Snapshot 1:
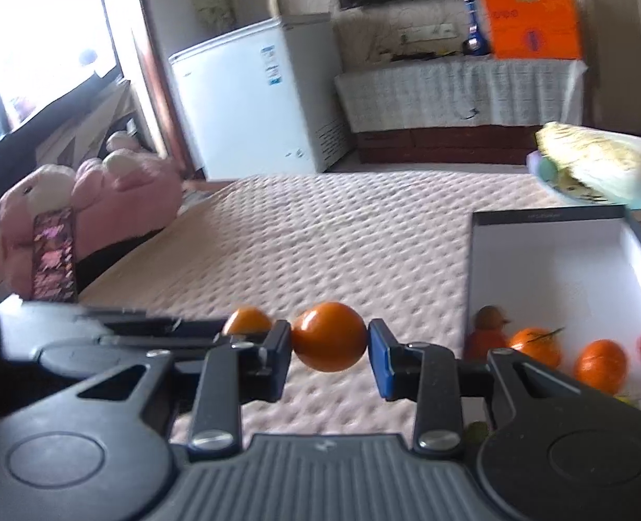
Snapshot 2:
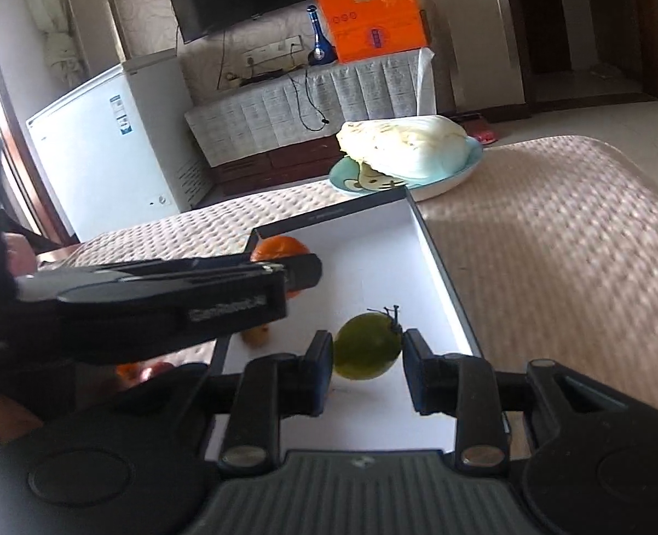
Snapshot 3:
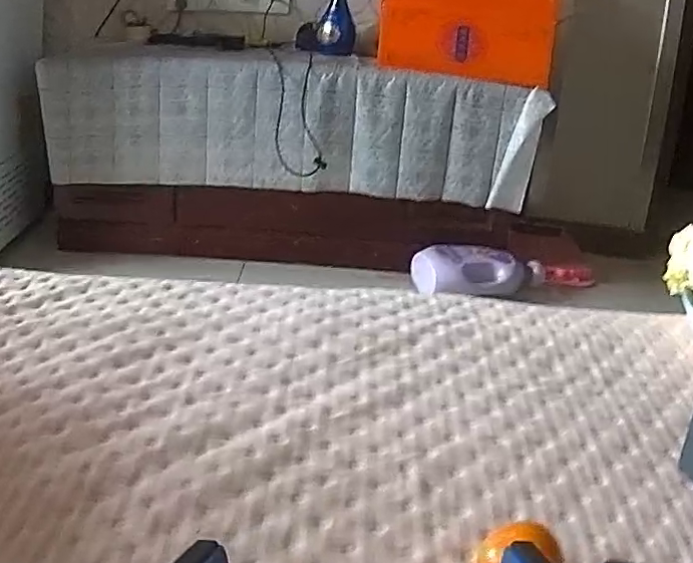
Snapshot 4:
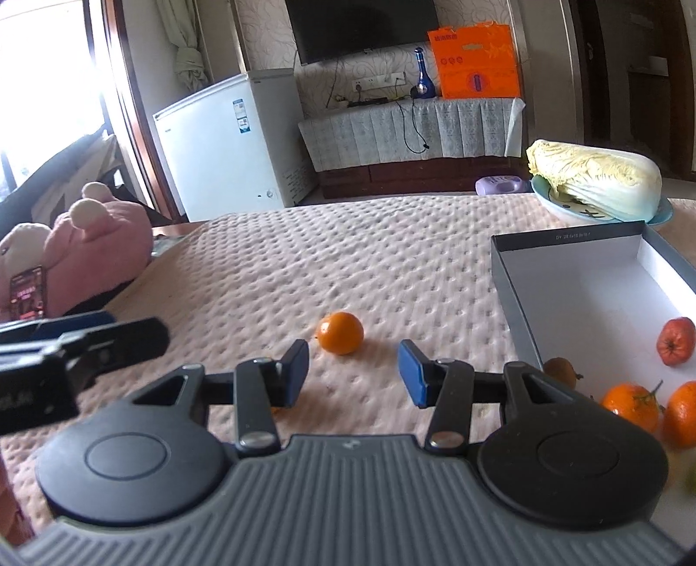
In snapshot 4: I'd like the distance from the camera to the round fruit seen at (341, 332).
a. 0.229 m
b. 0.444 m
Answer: a.
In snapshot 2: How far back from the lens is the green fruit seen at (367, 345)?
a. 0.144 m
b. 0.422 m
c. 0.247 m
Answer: a.
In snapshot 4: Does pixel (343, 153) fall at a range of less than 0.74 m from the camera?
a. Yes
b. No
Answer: b.
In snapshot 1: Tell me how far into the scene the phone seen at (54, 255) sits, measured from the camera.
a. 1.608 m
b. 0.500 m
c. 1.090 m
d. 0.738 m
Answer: b.
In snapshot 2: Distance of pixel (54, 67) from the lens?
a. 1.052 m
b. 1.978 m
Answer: b.
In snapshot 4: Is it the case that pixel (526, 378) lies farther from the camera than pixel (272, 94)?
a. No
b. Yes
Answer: a.
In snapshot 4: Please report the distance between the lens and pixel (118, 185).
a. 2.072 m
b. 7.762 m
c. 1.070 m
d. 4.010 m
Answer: c.
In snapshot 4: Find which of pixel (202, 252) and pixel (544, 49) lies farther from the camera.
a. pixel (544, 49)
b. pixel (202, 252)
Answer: a.
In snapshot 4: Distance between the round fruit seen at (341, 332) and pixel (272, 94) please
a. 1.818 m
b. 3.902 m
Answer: a.
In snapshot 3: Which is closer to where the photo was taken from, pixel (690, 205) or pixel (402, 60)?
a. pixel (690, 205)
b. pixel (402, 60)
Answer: b.
